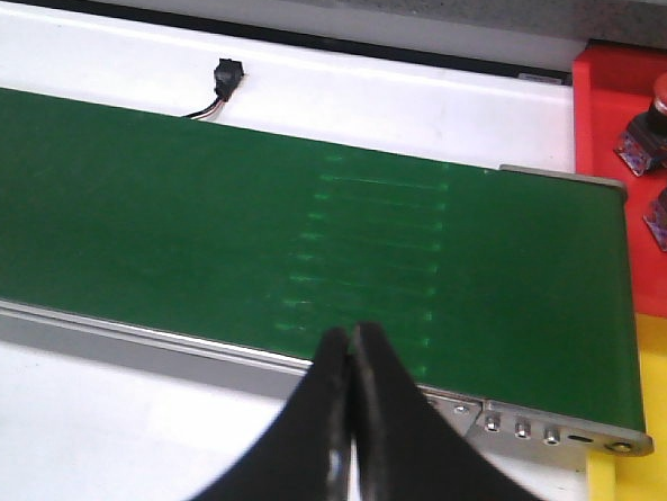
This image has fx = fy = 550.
> Is it at most 20 cm in a straight line from the gripper's fingertips to the red tray located at (604, 108)? Answer yes or no.
No.
> The green belt located at (273, 232) is where the yellow tray located at (655, 412) has to end up. Which way does it move, left or right?
Left.
> Down or up in the picture: which way must the green belt located at (273, 232) go to end up at the red tray located at (604, 108)?
Up.
> Relative to where the red tray located at (604, 108) is, is the green belt located at (273, 232) closer to the lens or farther from it?
Closer.
